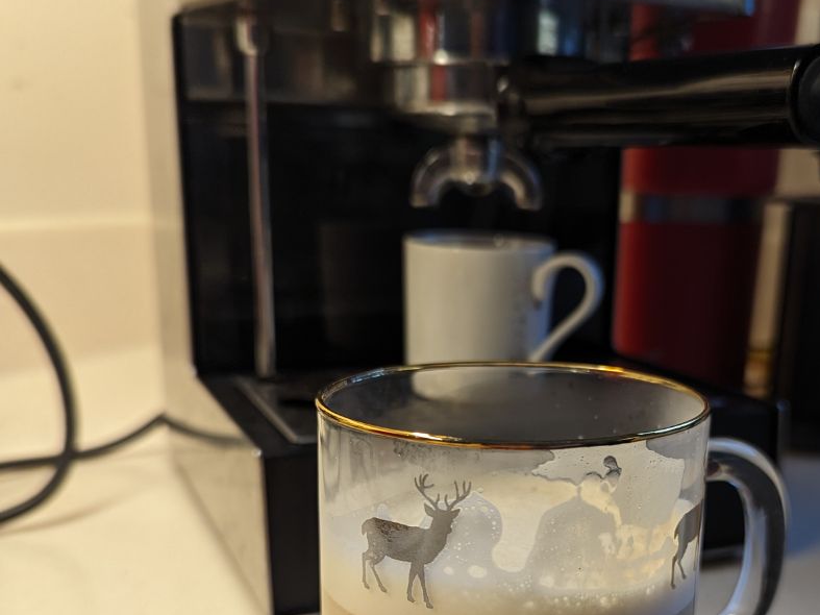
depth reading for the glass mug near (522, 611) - 16 inches
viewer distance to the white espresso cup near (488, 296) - 23 inches
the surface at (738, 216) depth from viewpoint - 29 inches
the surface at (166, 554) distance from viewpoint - 24 inches
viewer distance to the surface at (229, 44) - 23 inches
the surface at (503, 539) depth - 16 inches
